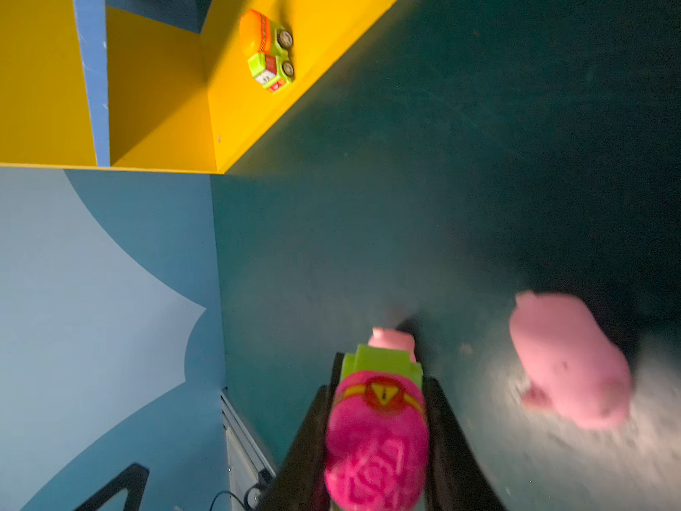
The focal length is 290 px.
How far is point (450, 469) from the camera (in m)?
0.062
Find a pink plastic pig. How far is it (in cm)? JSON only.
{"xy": [576, 368], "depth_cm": 9.6}
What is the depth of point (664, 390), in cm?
9.8
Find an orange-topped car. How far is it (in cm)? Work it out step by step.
Location: (267, 41)
Edges: (246, 57), (292, 39)
Size in pixels = sqrt((292 - 246)^2 + (57 - 39)^2) = 49 px
Actual size: about 4.0 cm
Distance = focal length * actual size / size in pixels = 290 * 4.0 / 49 = 23.7 cm
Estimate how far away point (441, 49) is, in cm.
14.9
